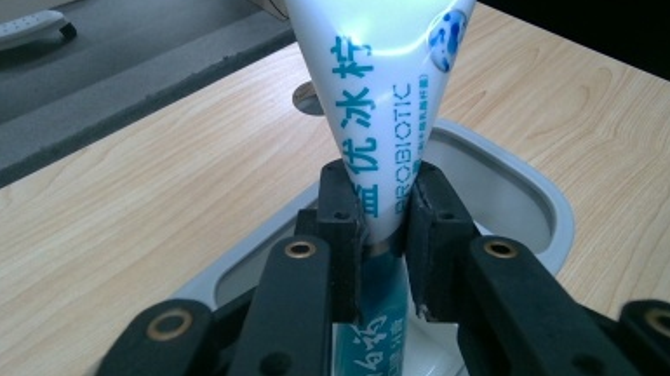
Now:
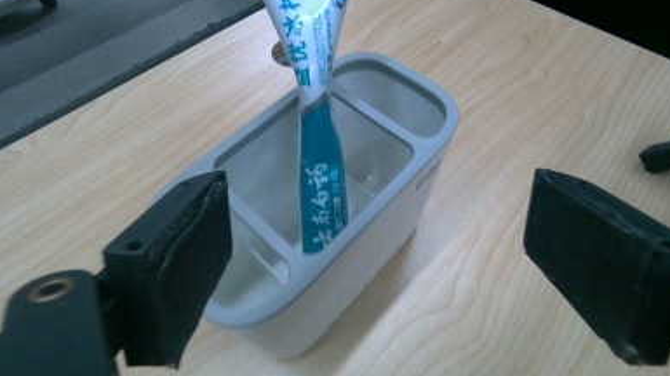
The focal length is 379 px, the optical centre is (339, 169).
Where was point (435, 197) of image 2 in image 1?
hidden
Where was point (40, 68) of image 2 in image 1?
[53, 97]
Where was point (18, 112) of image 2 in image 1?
[25, 140]
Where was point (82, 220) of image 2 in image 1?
[50, 303]
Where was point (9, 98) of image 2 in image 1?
[18, 126]
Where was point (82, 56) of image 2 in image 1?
[96, 86]
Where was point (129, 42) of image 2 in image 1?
[144, 73]
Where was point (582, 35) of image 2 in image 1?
[651, 88]
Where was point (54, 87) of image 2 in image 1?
[65, 116]
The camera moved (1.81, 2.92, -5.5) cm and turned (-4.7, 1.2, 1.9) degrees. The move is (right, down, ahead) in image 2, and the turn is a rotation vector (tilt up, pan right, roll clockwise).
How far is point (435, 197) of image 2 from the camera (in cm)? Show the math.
Match in image 1: hidden, so can't triangulate
Estimated depth ≈ 28.6 cm
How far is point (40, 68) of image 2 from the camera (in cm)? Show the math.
Match in image 1: (53, 97)
Lens distortion: small
Corrected for the turn = (53, 97) rotated by (4.7, -1.2, -1.9) degrees = (32, 73)
Shift in x = 32 - 40 = -8 px, too small to triangulate
Estimated depth ≈ 124.9 cm
